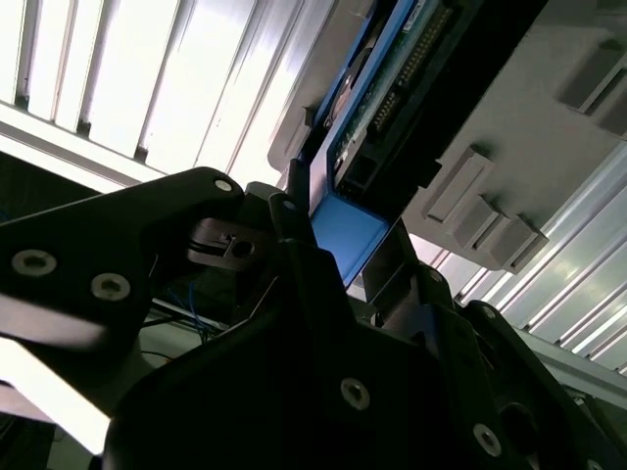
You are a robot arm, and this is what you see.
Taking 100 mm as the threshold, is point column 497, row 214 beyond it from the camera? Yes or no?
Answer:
yes
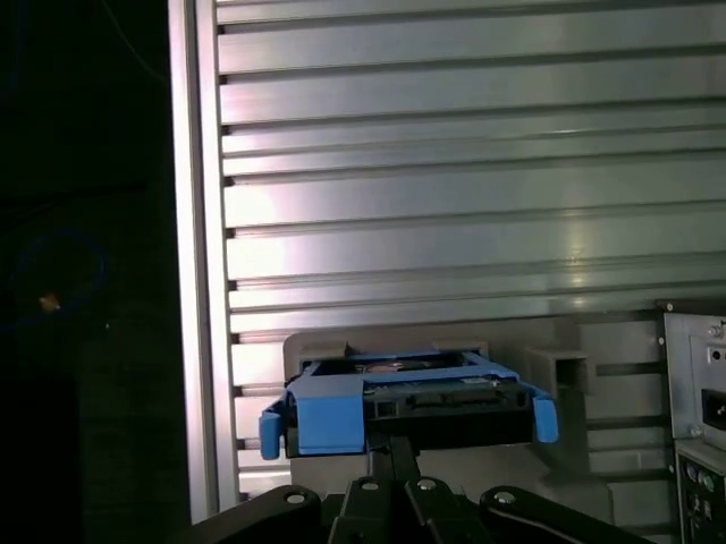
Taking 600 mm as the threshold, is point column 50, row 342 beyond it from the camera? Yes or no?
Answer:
yes
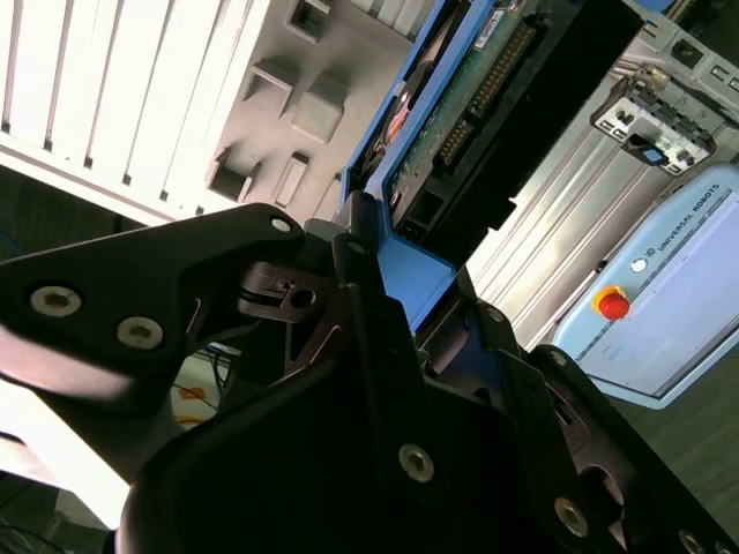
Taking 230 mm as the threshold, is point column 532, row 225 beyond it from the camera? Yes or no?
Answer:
yes
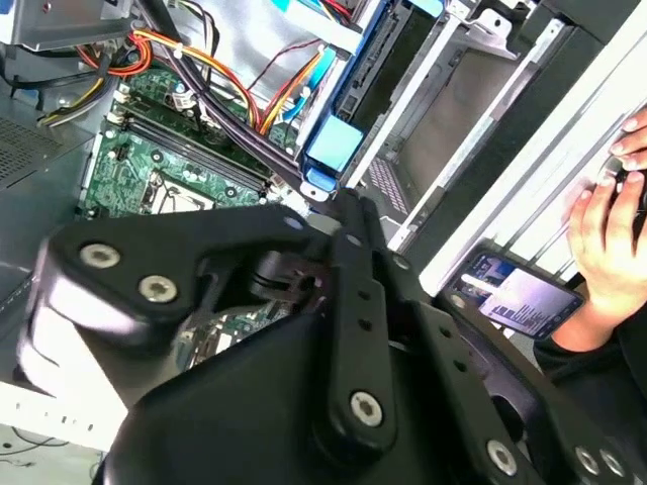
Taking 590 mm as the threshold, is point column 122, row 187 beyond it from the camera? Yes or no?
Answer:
no
